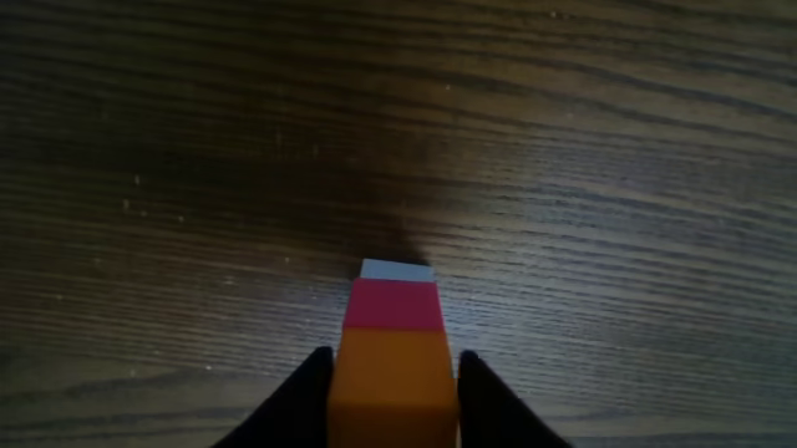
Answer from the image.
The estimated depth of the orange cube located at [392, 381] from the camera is 0.09 meters.
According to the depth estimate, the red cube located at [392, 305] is 0.12 meters from the camera.
